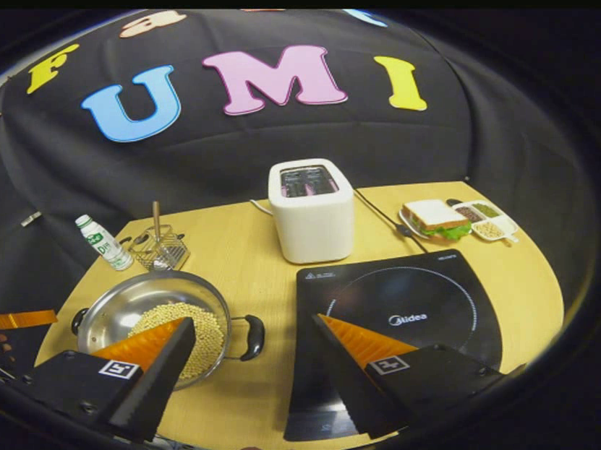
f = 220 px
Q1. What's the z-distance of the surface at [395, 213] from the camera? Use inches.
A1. 19.4 inches.

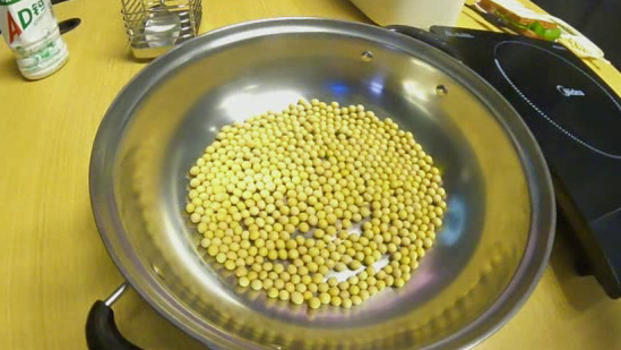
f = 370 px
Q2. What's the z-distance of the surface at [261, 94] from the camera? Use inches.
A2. 10.3 inches.

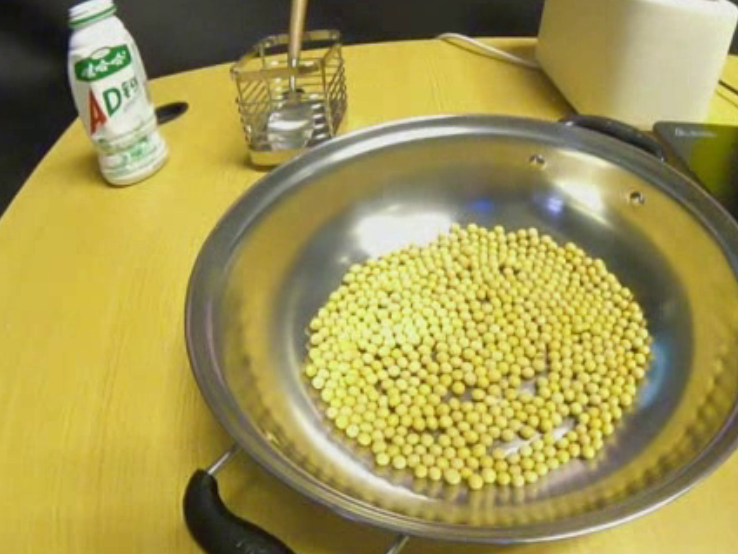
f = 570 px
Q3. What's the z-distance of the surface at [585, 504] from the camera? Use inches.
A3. 7.4 inches.

